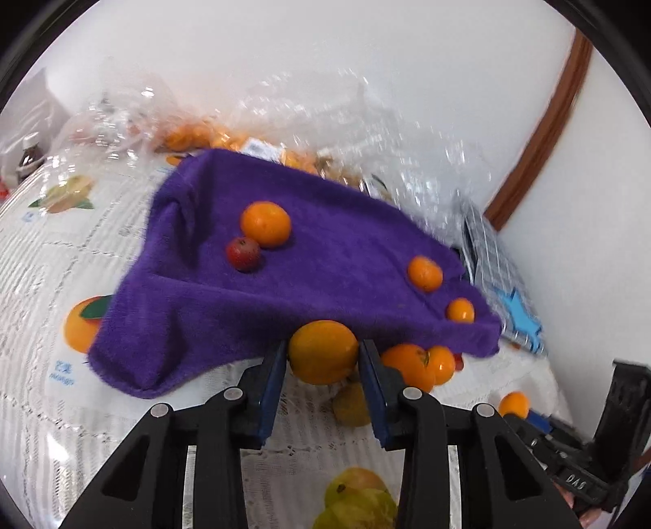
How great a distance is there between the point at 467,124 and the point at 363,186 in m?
0.360

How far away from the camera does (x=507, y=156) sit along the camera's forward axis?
488 mm

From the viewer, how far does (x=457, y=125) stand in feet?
1.380

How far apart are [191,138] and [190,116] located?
0.036 m

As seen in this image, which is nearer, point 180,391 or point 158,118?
point 180,391

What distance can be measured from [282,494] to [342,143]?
431mm

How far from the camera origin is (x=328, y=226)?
0.278 m

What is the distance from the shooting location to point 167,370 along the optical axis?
0.332ft

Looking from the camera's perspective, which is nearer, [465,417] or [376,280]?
[465,417]

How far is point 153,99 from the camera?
184 millimetres

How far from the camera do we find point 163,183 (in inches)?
5.31

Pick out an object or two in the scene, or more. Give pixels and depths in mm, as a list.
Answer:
- purple towel (325, 261): 228 mm
- yellowish fruit (350, 404): 122 mm
- orange (323, 352): 111 mm
- small red fruit (243, 253): 165 mm

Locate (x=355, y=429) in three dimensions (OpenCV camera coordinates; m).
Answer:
(0.020, 0.088, 0.132)

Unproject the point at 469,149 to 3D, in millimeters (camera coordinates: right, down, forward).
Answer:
(360, -327, 469)

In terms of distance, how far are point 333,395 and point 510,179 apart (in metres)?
0.762

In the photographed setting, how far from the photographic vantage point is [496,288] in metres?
0.368

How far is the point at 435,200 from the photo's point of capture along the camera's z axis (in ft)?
1.184

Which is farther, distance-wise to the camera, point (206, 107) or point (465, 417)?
point (206, 107)
